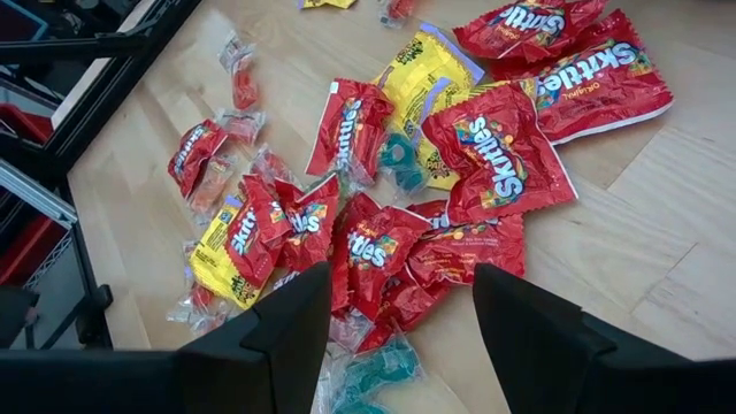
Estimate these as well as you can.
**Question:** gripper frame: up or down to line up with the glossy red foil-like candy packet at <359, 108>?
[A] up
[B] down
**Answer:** A

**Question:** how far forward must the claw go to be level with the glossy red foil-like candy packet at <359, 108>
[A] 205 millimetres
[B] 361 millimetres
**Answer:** A

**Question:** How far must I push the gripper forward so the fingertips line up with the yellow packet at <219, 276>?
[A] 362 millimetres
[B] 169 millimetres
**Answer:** B

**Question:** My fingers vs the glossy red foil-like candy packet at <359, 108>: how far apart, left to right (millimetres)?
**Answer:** Left: 19 millimetres.

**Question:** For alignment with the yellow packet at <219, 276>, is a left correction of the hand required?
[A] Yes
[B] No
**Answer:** A

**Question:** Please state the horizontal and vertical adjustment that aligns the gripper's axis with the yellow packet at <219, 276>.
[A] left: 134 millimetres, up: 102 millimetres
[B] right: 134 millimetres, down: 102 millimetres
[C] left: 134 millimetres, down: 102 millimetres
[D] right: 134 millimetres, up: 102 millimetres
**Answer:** C

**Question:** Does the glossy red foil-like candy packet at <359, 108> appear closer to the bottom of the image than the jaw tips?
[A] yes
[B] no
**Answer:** B

